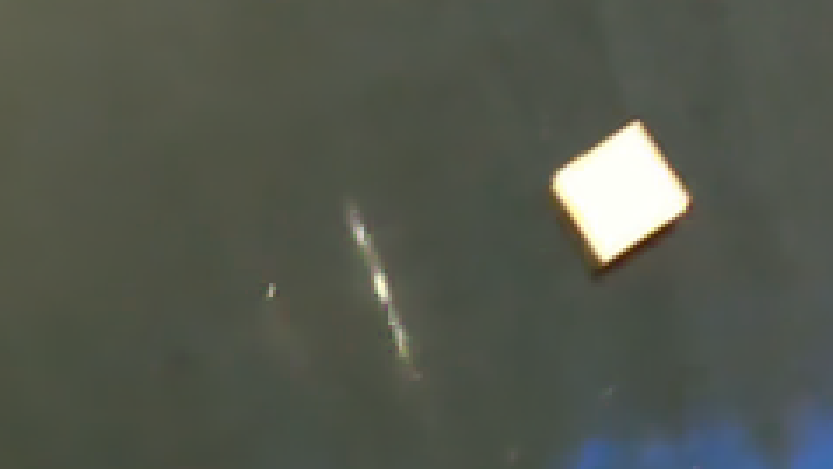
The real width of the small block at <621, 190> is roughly 32 millimetres.
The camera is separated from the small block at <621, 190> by 479 millimetres.
